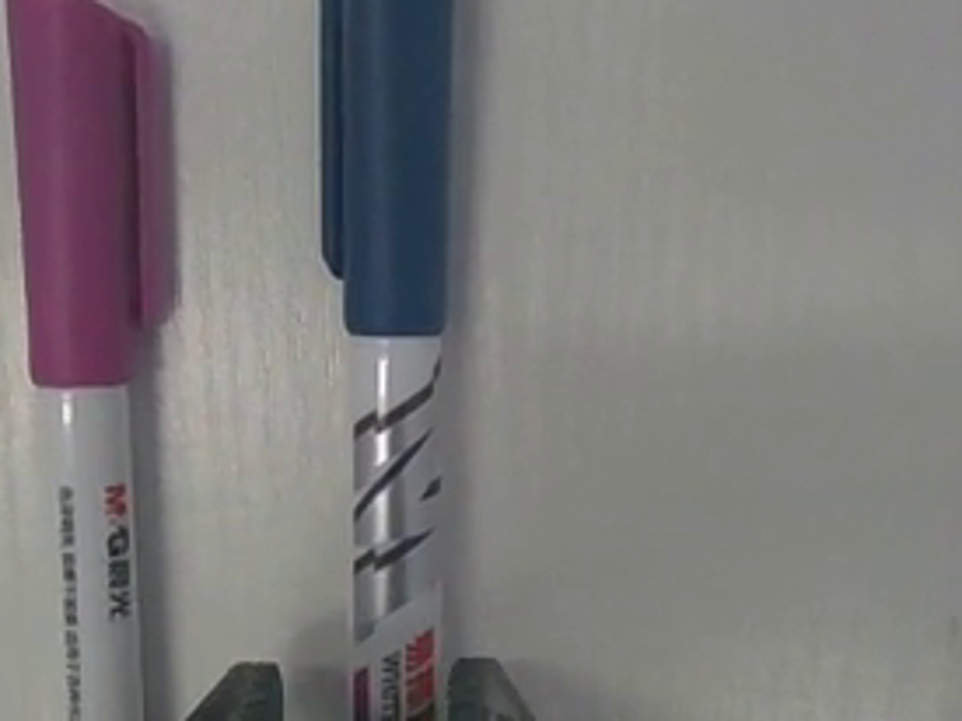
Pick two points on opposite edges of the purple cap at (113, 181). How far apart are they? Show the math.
True size ~ 1.6 cm
Endpoints: (20, 187), (167, 178)
Size in the image = sqrt((167 - 20)**2 + (187 - 178)**2) = 147 px
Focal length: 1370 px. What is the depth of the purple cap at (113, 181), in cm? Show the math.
Distance from the camera = focal length * true size / size in the image = 1370 * 1.6 / 147 = 14.9 cm
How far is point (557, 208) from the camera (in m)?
0.148
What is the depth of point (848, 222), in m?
0.145
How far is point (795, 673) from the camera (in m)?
0.153
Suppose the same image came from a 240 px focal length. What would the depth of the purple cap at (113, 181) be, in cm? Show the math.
Distance from the camera = focal length * true size / size in the image = 240 * 1.6 / 147 = 2.6 cm
